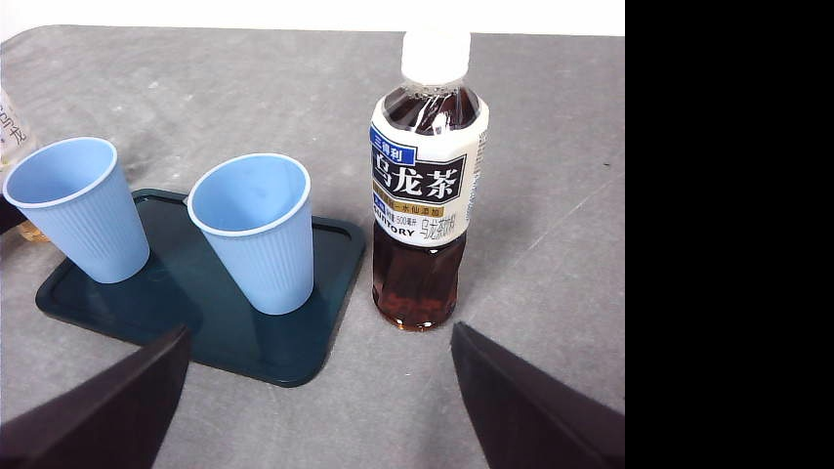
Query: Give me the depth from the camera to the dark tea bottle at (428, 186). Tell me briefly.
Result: Somewhere near 223 millimetres.
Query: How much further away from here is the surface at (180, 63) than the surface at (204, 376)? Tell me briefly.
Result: Something like 347 millimetres.
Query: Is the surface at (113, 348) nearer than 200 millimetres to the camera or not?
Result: no
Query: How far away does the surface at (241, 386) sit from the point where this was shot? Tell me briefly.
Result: Roughly 313 millimetres from the viewpoint.
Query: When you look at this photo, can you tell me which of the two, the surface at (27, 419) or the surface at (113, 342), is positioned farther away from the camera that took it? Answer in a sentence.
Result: The farther one is the surface at (113, 342).
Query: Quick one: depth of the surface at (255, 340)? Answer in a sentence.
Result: I'd estimate 331 millimetres.
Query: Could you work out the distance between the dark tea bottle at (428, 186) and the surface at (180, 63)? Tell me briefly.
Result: approx 569 millimetres
